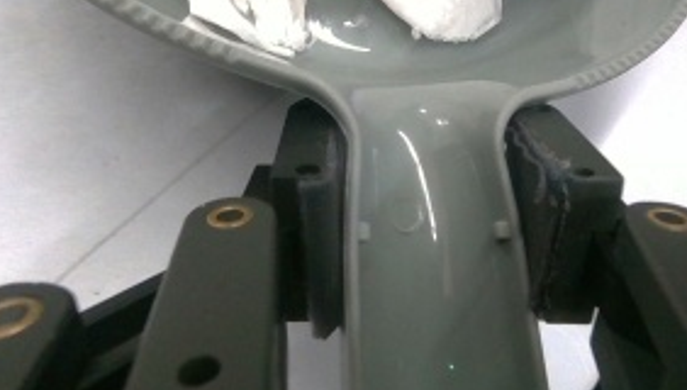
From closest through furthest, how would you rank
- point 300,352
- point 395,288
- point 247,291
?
point 247,291, point 395,288, point 300,352

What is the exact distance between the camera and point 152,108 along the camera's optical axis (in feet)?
0.414

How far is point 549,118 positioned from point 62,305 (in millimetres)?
83

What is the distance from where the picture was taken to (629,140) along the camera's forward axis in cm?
14.7

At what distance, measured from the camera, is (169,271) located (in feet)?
0.222

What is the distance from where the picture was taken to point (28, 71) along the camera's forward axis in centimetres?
12.5

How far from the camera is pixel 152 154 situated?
0.404 feet

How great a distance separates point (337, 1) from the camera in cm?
12.0

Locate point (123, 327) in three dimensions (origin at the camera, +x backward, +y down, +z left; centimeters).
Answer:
(-7.3, 1.8, 2.9)

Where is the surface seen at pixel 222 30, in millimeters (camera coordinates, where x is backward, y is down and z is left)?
(-108, -33, 24)

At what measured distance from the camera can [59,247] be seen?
115mm

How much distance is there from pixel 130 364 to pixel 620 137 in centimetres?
13.8

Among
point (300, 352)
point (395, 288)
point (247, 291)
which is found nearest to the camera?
point (247, 291)

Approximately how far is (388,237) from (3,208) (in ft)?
0.271

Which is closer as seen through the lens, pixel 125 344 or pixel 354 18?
pixel 125 344

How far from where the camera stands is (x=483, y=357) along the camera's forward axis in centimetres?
8.0

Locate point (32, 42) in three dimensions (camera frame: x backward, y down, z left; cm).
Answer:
(-12.7, -3.5, 7.1)

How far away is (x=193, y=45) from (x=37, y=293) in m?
0.046

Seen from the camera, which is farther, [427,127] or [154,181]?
[154,181]

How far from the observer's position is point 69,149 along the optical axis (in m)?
0.121

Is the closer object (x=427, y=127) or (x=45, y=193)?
(x=427, y=127)

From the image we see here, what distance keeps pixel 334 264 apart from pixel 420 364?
0.066 feet

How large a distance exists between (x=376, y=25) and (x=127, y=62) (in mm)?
59
